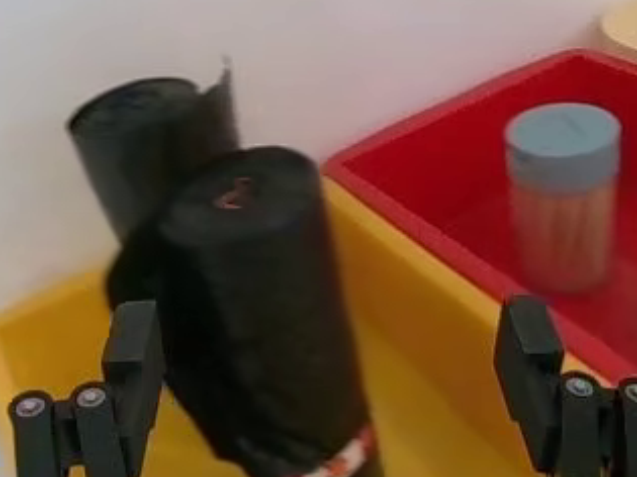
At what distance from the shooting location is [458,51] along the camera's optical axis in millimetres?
472

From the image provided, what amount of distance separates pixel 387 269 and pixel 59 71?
0.572ft

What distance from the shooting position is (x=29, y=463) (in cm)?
13.9

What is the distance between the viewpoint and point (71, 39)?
0.358 meters

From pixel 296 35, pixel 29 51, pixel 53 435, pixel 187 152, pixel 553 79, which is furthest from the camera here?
pixel 553 79

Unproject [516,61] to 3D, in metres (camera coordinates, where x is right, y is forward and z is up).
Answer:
(0.124, 0.498, 0.111)

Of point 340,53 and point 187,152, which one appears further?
point 340,53

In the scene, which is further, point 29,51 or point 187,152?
point 29,51

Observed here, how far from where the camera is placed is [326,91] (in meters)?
0.436

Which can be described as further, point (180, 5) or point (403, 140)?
point (403, 140)

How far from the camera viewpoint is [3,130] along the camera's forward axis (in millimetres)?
359

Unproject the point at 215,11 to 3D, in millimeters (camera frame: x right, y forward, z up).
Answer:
(-50, 386, 110)

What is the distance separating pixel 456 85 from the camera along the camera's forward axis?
48.1 centimetres

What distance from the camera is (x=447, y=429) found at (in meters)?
0.351

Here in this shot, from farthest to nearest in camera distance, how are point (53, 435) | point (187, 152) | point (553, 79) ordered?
point (553, 79) > point (187, 152) > point (53, 435)

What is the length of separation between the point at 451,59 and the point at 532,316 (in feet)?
1.087

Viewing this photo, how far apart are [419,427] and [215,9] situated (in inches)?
8.65

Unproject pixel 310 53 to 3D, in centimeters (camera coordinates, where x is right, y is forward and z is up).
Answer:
(-0.4, 42.2, 9.8)

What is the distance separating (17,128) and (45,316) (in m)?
0.090

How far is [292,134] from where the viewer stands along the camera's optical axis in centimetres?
43.7

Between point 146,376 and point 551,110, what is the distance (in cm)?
28.1

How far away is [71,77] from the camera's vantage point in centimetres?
36.4

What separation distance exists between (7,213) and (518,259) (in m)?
0.254
